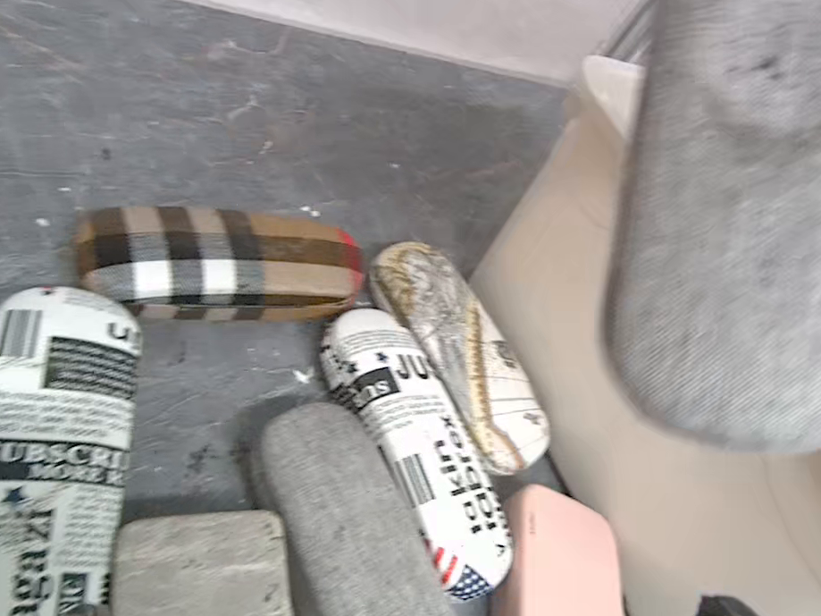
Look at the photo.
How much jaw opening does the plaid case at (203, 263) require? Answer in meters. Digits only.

0.059

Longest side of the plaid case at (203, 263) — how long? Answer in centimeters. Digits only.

15.7

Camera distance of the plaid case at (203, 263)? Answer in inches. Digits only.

12.5

